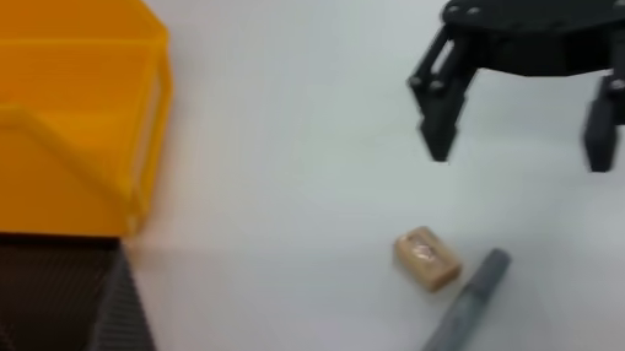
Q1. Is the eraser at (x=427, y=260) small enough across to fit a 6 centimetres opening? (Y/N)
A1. Y

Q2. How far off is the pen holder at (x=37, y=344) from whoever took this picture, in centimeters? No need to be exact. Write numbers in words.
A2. Thirty-five centimetres

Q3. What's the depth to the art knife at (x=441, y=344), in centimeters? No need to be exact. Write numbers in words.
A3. Thirty-six centimetres

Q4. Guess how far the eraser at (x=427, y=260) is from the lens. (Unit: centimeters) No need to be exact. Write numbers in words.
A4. Forty centimetres

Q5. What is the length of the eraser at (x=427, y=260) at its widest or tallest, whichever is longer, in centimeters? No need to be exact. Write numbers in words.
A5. Four centimetres

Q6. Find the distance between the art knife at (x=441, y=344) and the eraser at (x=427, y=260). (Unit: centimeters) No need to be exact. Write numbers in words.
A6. Five centimetres

